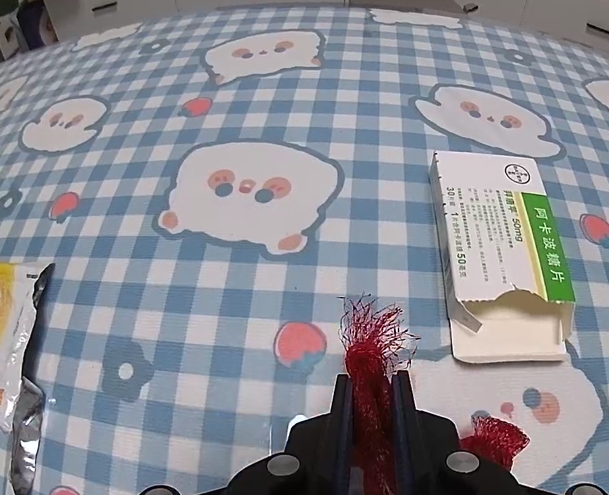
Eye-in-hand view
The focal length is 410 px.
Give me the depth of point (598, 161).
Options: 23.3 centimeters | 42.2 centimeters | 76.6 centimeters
23.3 centimeters
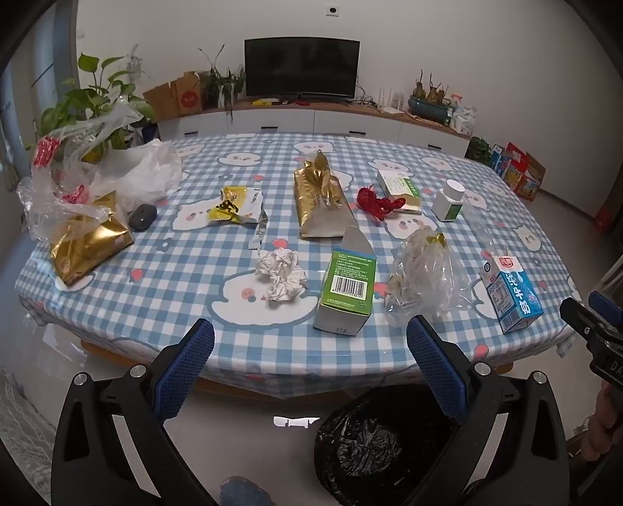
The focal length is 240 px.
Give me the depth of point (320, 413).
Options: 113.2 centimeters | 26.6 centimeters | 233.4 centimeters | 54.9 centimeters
54.9 centimeters
